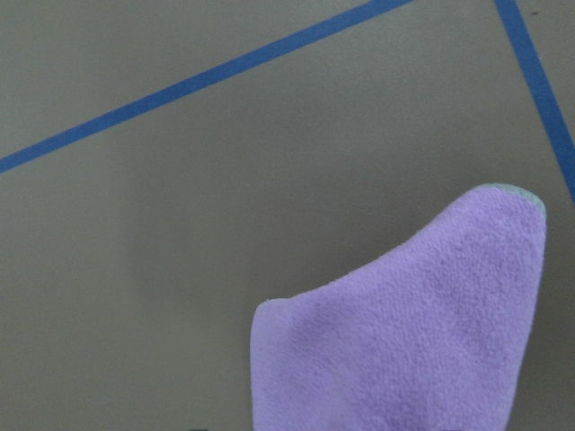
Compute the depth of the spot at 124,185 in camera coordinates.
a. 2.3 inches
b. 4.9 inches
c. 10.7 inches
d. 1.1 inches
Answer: c. 10.7 inches
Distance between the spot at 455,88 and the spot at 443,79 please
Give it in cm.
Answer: 0.9 centimeters
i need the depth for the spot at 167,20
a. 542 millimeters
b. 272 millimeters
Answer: b. 272 millimeters
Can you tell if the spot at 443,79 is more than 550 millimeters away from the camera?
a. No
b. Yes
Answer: a. No
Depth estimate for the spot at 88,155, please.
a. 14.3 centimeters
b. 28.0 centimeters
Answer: b. 28.0 centimeters
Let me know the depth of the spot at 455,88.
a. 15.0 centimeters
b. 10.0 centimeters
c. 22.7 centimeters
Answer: c. 22.7 centimeters
